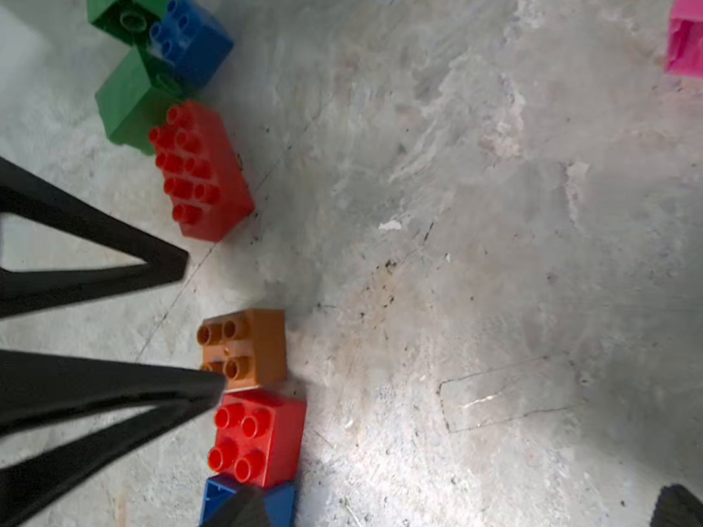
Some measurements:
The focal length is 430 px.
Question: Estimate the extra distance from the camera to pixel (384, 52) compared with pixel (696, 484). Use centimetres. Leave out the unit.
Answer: 9.1

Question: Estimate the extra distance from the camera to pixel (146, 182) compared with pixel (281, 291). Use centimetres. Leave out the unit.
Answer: 6.7

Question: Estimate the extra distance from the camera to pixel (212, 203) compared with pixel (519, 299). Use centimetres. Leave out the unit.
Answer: 7.6

